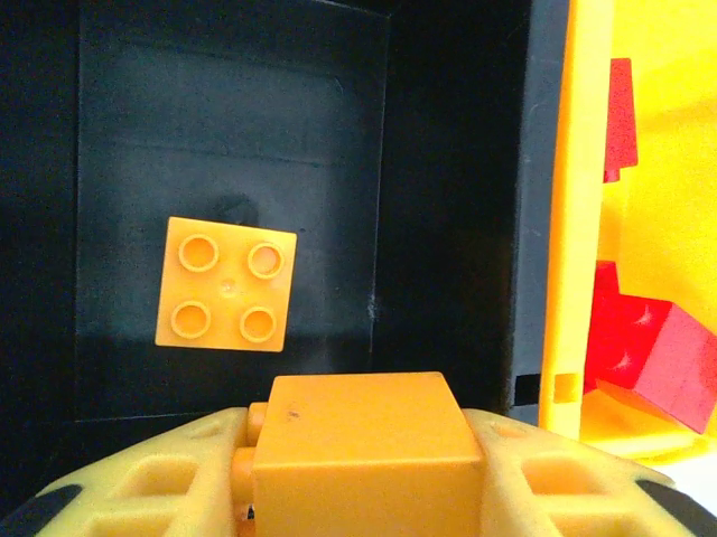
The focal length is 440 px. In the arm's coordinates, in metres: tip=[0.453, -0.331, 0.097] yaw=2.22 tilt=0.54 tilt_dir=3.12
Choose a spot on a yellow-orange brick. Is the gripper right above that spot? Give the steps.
Yellow-orange brick: at (359, 446)
Going straight down, the gripper lands at: (355, 436)
Offset right in the picture ≈ -0.007 m
Offset up in the picture ≈ 0.008 m, ignoring height (the point only appears below the landing spot because of the viewpoint)
Picture right, in the arm's axes = (cos(yaw), sin(yaw)) = (cos(2.22), sin(2.22)) = (-0.605, 0.797)
Picture up, in the arm's axes = (-sin(yaw), cos(yaw)) = (-0.797, -0.605)
Move = offset right × picture right + offset up × picture up = -0.007 × (-0.605, 0.797) + 0.008 × (-0.797, -0.605) = (-0.002, -0.010) m
Target = tip + move = (0.453, -0.331) + (-0.002, -0.010) = (0.451, -0.341) m
Distance to move = √((-0.002)² + (-0.010)²) = 0.010 m
Lined up (within 0.02 m)? 0.010 < 0.02, so yes
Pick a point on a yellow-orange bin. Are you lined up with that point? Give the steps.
Yellow-orange bin: at (571, 224)
Going straight down, the gripper lands at: (355, 436)
Offset right in the picture ≈ 0.045 m
Offset up in the picture ≈ 0.045 m
Picture right, in the arm's axes = (cos(yaw), sin(yaw)) = (cos(2.22), sin(2.22)) = (-0.605, 0.797)
Picture up, in the arm's axes = (-sin(yaw), cos(yaw)) = (-0.797, -0.605)
Move = offset right × picture right + offset up × picture up = 0.045 × (-0.605, 0.797) + 0.045 × (-0.797, -0.605) = (-0.063, 0.009) m
Target = tip + move = (0.453, -0.331) + (-0.063, 0.009) = (0.390, -0.322) m
Distance to move = √((-0.063)² + 0.009²) = 0.064 m
Lined up (within 0.02 m)? 0.064 ≥ 0.02, so no
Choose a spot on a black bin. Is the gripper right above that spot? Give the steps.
Black bin: at (224, 112)
Going straight down, the gripper lands at: (355, 436)
Offset right in the picture ≈ -0.020 m
Offset up in the picture ≈ 0.085 m
Picture right, in the arm's axes = (cos(yaw), sin(yaw)) = (cos(2.22), sin(2.22)) = (-0.605, 0.797)
Picture up, in the arm's axes = (-sin(yaw), cos(yaw)) = (-0.797, -0.605)
Move = offset right × picture right + offset up × picture up = -0.020 × (-0.605, 0.797) + 0.085 × (-0.797, -0.605) = (-0.056, -0.067) m
Target = tip + move = (0.453, -0.331) + (-0.056, -0.067) = (0.397, -0.398) m
Distance to move = √((-0.056)² + (-0.067)²) = 0.087 m
Lined up (within 0.02 m)? 0.087 ≥ 0.02, so no
